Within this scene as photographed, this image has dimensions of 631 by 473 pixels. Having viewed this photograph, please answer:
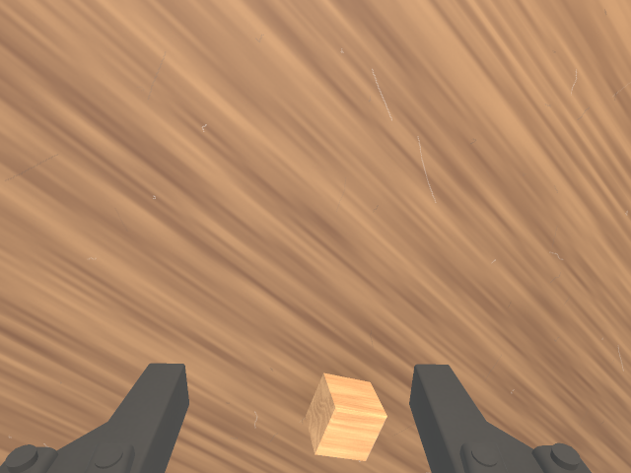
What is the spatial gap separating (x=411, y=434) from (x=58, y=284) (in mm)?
180

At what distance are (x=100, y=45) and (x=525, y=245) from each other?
0.622 feet

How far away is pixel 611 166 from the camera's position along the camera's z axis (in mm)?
183

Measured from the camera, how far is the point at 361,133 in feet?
0.509

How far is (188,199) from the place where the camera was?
0.150 metres

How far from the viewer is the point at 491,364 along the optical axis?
0.206 metres

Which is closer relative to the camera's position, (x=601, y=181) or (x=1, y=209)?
(x=1, y=209)

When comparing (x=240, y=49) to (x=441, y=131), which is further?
(x=441, y=131)

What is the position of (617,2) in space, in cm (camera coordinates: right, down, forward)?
(12.1, -9.4, 16.0)

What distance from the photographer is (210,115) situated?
14.2 centimetres

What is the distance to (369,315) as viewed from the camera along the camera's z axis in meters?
0.182

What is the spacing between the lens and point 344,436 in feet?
0.552

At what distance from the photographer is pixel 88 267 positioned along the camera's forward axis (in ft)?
0.492

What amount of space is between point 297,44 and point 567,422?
0.249 metres

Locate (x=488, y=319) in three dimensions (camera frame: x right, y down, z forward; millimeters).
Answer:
(85, 41, 196)

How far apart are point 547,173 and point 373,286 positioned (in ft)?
0.303

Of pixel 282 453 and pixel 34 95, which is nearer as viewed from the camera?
pixel 34 95
